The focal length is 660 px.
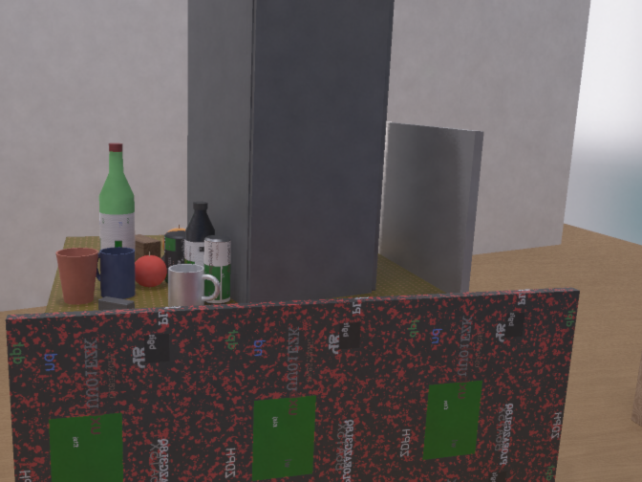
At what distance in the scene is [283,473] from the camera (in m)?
0.996

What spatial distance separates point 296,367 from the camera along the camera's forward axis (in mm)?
965

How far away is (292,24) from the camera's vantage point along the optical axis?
4.003 feet

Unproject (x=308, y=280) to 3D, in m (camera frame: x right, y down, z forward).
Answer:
(-0.027, 0.082, 1.353)

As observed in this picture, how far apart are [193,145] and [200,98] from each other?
0.367 feet

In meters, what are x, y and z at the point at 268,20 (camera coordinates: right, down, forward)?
(-0.095, -0.402, 1.193)

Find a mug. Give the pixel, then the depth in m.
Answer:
[117, 273], 1.302 m

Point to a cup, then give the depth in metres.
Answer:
(77, 273), 1.250 metres

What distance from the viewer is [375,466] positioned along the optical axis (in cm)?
104.4

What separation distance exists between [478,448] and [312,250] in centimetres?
49.2

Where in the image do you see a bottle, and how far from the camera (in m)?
(117,205), 1.408 m

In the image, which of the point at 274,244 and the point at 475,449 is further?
the point at 274,244

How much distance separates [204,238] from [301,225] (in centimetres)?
19.5

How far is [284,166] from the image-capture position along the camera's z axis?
1271 mm

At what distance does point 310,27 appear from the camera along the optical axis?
1.241 m

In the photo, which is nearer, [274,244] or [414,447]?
[414,447]

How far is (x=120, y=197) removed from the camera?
55.46 inches

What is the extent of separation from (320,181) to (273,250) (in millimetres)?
168

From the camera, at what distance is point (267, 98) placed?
122.4cm

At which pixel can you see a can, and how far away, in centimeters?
[218, 267], 129.1 centimeters

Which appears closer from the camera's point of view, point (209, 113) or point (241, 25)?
point (241, 25)
